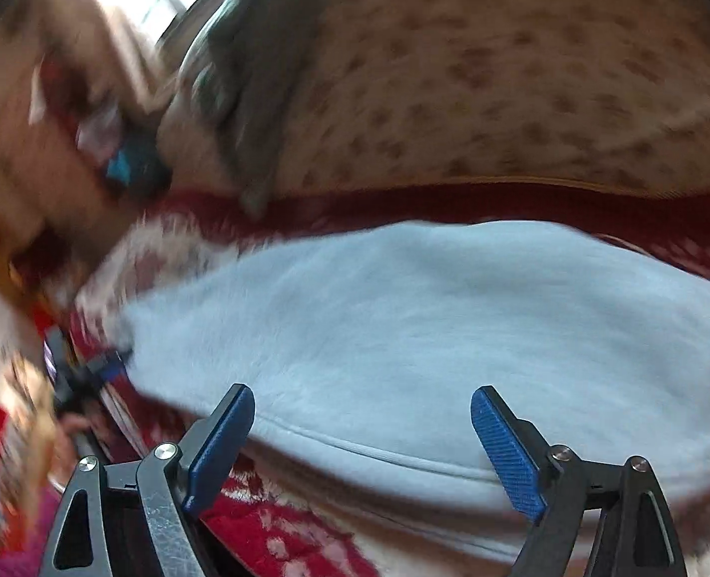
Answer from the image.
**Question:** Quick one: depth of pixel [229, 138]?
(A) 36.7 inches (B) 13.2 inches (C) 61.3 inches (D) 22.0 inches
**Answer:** (D) 22.0 inches

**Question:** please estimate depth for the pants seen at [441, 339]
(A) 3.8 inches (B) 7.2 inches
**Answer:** (B) 7.2 inches

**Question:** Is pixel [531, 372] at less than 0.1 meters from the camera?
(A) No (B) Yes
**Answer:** (A) No

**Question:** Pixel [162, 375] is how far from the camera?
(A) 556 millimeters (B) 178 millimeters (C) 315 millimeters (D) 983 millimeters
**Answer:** (C) 315 millimeters

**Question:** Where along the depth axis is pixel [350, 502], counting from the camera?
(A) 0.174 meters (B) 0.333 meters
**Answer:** (A) 0.174 meters

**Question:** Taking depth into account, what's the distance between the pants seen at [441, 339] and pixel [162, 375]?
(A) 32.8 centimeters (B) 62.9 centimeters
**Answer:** (A) 32.8 centimeters

